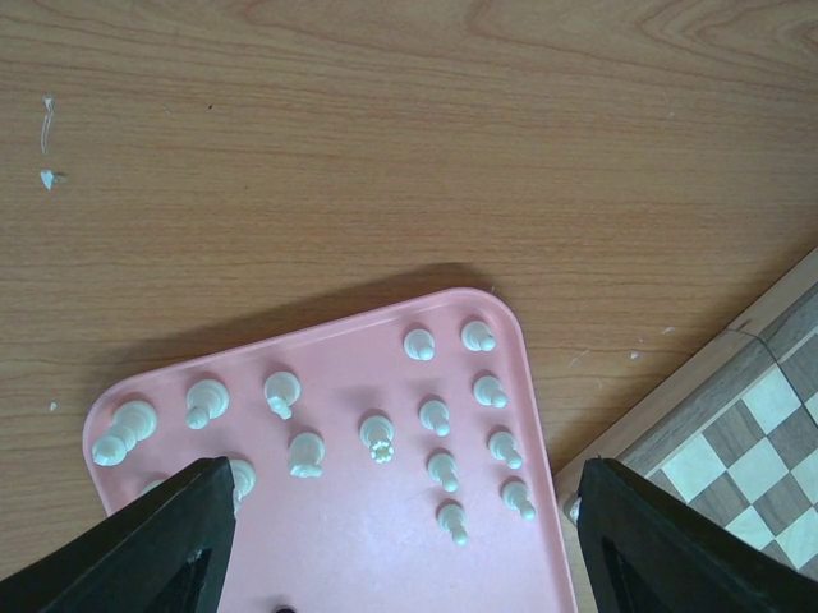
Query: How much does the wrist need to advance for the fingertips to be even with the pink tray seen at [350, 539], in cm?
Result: About 12.3 centimetres.
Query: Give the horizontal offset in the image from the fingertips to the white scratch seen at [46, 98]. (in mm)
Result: Left 160 millimetres.
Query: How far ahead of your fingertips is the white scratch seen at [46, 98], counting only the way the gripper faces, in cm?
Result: About 16.4 centimetres.
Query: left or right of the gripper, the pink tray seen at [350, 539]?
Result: Left.
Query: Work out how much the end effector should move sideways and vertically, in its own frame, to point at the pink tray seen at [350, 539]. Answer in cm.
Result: Left 3.1 centimetres; down 15.9 centimetres.
